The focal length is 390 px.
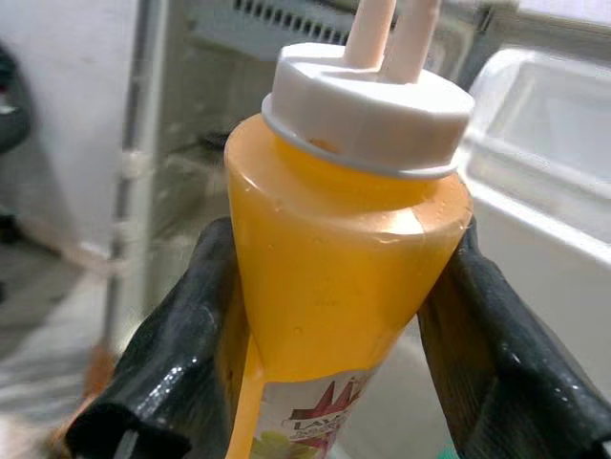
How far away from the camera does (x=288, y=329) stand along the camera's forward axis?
0.08m

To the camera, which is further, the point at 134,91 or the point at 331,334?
the point at 134,91

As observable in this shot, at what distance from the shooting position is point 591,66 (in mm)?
357

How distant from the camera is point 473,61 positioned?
16.88 inches

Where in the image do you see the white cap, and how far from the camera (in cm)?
(368,110), 5.5 cm

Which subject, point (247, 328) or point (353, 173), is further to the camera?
point (247, 328)

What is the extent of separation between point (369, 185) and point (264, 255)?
2.1 centimetres

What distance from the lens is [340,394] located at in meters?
0.10

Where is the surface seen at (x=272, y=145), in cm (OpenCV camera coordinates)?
(-0.5, -1.3, 6.4)

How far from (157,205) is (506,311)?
0.65 meters

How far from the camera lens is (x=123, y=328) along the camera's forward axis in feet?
2.25

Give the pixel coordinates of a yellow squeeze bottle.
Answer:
[334,277]

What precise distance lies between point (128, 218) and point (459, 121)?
627 millimetres

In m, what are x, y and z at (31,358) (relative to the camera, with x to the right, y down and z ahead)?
(-0.658, 0.322, 0.933)

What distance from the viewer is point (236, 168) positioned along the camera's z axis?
0.06 m

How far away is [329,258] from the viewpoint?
61 mm

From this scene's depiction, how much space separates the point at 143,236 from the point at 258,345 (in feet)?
2.04

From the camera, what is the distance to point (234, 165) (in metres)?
0.06
